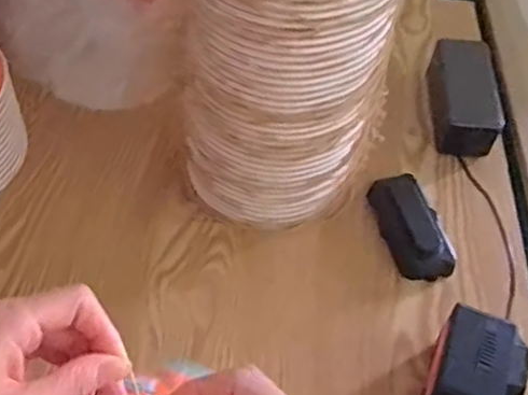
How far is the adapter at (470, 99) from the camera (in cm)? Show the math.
Endpoints: (459, 39), (474, 159)
Physical size ≈ 12.6 cm
Size in the image = sqrt((474 - 459)^2 + (159 - 39)^2) = 121 px
Focal length ≈ 670 px
Depth = focal length * physical size / size in the image = 670 * 12.6 / 121 = 69.8 cm
